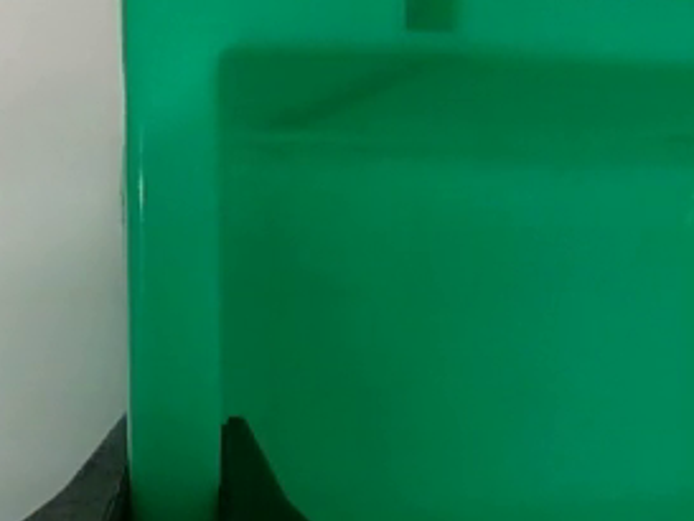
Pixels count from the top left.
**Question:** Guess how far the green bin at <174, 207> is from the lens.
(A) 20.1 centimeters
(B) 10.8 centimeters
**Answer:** (B)

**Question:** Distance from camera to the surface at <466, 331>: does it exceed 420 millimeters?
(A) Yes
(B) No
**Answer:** (B)

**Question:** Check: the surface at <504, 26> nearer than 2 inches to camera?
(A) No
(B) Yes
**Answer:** (A)

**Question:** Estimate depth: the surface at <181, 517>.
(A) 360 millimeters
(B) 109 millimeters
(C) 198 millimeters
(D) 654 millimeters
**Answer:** (B)

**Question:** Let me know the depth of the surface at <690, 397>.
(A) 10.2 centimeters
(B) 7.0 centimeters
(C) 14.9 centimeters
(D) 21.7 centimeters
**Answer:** (D)

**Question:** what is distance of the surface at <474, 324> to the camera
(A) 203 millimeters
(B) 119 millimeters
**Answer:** (A)

